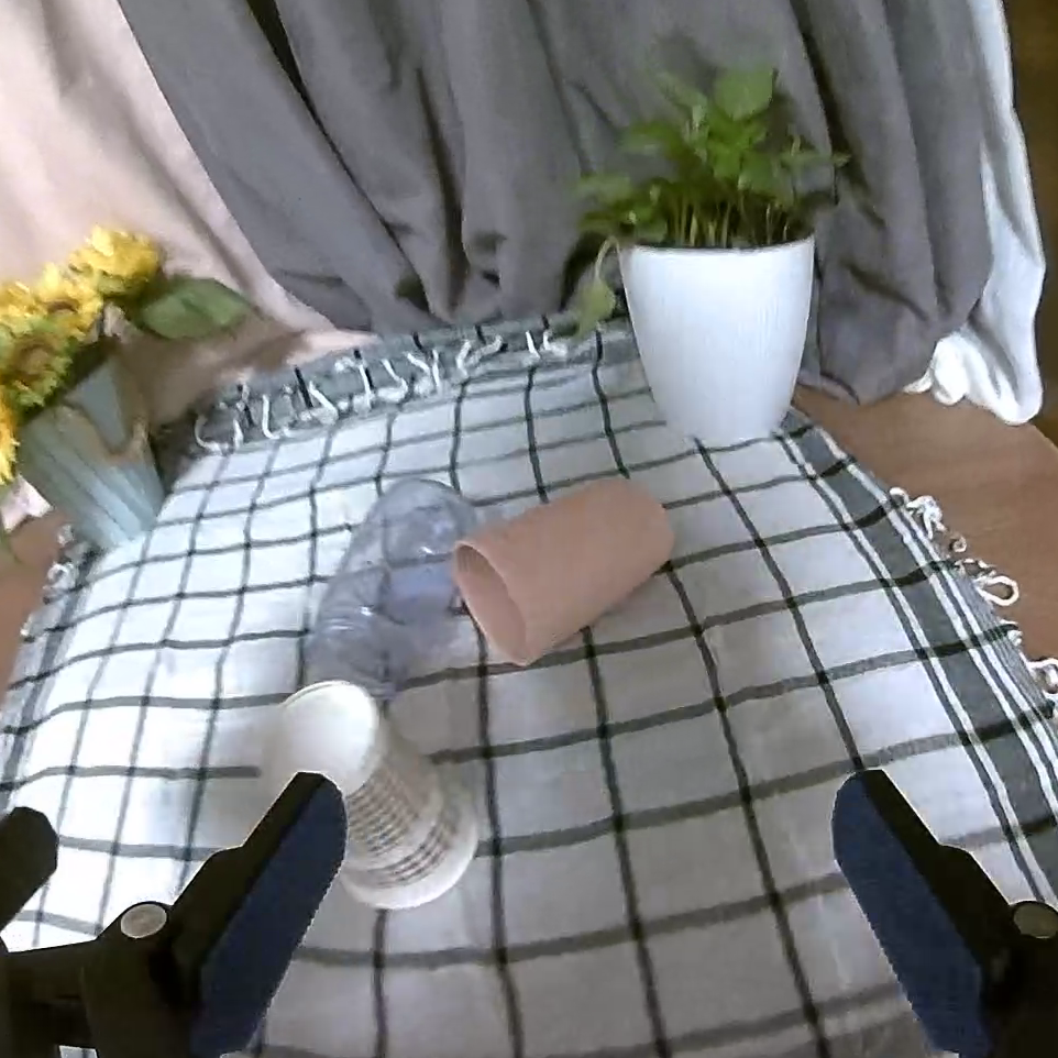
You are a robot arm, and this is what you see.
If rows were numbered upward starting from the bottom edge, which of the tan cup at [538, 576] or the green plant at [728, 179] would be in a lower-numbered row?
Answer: The tan cup.
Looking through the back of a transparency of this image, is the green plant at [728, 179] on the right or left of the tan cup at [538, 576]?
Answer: Left.
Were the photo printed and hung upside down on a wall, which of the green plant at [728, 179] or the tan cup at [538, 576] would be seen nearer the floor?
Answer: The green plant.
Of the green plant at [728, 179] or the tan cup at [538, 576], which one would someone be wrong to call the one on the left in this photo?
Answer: The green plant.
